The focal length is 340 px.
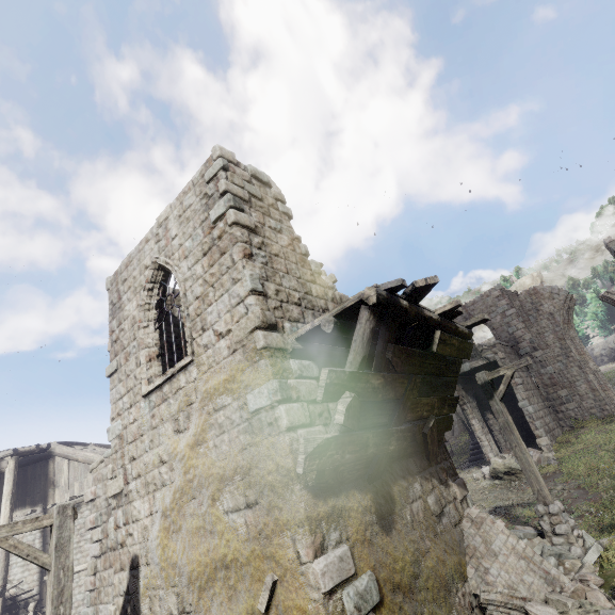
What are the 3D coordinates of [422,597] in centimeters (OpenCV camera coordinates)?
(189, 476, 551)

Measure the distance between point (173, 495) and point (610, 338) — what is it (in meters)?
74.4

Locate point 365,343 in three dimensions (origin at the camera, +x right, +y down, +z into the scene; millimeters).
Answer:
(911, 572, 5338)

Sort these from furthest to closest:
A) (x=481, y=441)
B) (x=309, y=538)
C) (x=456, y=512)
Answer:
(x=481, y=441) > (x=456, y=512) > (x=309, y=538)

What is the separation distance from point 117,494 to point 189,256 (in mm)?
5782

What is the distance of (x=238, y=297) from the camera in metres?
6.49

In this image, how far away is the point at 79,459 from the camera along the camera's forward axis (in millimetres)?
18034

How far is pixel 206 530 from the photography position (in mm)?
5869

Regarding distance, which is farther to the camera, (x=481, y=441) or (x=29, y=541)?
(x=481, y=441)

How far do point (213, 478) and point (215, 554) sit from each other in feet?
3.74

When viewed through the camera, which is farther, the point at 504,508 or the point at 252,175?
the point at 504,508

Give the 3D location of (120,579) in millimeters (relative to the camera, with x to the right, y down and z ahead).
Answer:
(-3955, 5779, 7373)

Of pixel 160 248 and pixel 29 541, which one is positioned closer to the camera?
pixel 160 248

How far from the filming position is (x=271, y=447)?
526 centimetres

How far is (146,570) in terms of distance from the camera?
6819mm

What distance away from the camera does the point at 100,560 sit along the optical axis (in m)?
10.8

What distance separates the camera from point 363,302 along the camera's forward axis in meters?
5.60

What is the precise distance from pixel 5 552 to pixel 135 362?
13490 millimetres

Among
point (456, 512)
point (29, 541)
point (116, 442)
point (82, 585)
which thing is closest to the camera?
point (456, 512)

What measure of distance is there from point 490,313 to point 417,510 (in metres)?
22.6

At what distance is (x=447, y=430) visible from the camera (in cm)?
892

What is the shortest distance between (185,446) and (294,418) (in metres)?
2.69

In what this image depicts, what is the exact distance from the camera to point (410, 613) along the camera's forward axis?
16.9 feet
